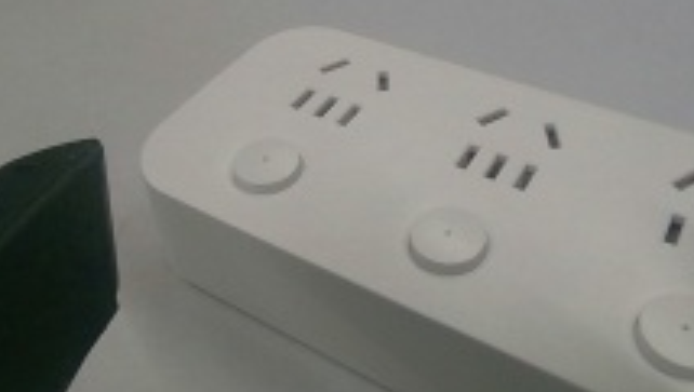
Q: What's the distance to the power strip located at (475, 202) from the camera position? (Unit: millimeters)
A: 139 millimeters from the camera.
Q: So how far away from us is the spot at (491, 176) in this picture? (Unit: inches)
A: Approximately 5.6 inches.
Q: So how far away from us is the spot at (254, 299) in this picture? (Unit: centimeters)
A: Somewhere near 15.3 centimeters.
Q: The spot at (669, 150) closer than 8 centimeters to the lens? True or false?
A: false
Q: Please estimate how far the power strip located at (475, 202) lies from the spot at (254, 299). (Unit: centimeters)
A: ~5.1 centimeters
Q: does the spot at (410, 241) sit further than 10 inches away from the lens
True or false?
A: false
